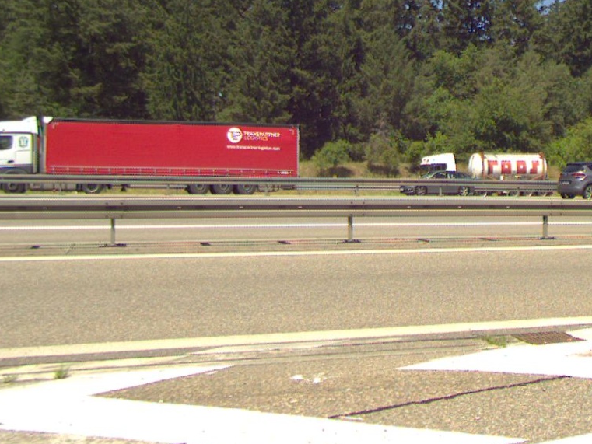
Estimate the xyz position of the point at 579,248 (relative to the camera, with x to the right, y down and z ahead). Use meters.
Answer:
(4.50, 0.41, 11.80)

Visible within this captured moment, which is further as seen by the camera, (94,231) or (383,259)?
(94,231)

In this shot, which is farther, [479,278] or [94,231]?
[94,231]

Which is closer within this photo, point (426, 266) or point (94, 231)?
point (426, 266)

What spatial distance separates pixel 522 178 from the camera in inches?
1163

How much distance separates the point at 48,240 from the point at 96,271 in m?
3.90

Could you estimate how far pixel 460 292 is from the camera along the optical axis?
307 inches

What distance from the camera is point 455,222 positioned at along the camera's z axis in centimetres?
1717

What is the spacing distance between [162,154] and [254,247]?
32466mm

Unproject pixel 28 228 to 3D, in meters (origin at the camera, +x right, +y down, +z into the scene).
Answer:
(-4.98, 0.09, 15.15)

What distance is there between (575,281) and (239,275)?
12.6 feet

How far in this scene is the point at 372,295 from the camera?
308 inches

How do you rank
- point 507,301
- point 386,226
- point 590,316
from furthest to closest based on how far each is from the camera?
point 386,226 > point 507,301 > point 590,316

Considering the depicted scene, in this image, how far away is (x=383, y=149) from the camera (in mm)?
72810

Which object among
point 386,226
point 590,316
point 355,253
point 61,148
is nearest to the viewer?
point 590,316

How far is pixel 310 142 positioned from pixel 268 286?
37.1 meters

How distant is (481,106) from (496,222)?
61897 millimetres

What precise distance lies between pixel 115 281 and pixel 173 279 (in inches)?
23.9

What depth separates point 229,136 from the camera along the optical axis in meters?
43.8

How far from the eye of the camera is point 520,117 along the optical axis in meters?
76.4

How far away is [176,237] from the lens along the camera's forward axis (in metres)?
13.6

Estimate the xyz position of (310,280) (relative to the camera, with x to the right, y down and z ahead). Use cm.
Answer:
(18, 62, 866)

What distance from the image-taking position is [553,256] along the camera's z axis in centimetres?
1086
